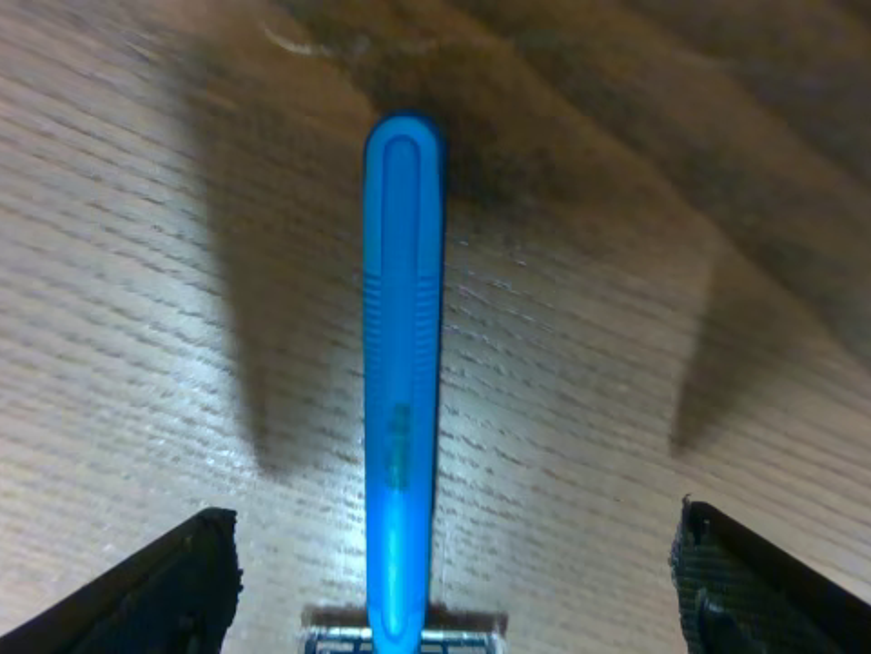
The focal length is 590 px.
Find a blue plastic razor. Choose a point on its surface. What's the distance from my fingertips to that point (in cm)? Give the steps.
Where the fingertips would meet: pixel (438, 537), depth ≈ 9.5 cm
Blue plastic razor: pixel (405, 144), depth ≈ 7.3 cm
Ahead = object depth - fingertip depth = 7.3 - 9.5 = -2.2 cm
Right of the fingertips ≈ -0.4 cm
Down from the fingertips ≈ -5.7 cm
Straight-line distance = √(ahead² + right² + down²) = √((-2.2)² + (-0.4)² + (-5.7)²) = 6.1 cm
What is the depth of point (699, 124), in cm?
8.0
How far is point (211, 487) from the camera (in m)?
0.109
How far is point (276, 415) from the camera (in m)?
0.102
